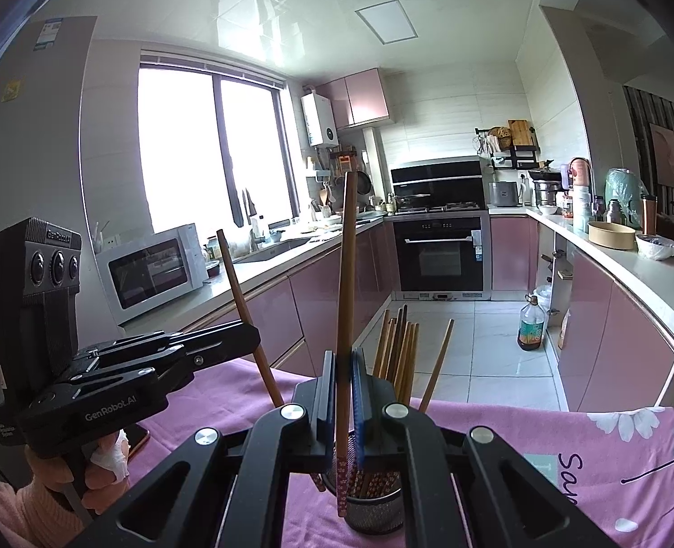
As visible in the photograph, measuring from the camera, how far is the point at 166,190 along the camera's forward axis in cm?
128.2

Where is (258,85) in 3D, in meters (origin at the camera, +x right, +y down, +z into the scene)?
(-0.652, -1.576, 1.837)

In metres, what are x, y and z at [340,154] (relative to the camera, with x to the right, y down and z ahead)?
(0.029, -1.212, 2.610)

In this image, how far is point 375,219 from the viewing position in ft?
6.751

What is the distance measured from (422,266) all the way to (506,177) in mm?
1212

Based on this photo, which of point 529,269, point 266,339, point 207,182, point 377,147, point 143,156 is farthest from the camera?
point 377,147

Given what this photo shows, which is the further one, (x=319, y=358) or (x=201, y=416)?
(x=319, y=358)

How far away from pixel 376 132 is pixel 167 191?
206.3 cm

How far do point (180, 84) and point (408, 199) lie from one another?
6.672 ft

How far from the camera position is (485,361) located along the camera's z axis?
1.390 metres

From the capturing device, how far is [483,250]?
6.485 ft

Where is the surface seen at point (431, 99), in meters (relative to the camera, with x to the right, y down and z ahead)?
(0.905, -1.721, 2.192)

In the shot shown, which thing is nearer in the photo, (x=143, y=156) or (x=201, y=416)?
(x=201, y=416)

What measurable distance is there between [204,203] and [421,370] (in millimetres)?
1643

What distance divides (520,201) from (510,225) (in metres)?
0.261

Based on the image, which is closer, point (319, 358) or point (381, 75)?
point (319, 358)

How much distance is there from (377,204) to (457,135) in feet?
3.505

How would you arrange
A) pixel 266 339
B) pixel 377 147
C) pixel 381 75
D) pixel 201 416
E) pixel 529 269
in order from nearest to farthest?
pixel 201 416
pixel 266 339
pixel 529 269
pixel 381 75
pixel 377 147

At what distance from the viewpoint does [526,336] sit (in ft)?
4.428

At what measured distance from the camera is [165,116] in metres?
1.202

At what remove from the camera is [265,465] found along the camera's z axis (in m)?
0.053

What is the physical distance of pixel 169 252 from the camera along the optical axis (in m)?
0.822

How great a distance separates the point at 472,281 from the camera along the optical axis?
2103 millimetres
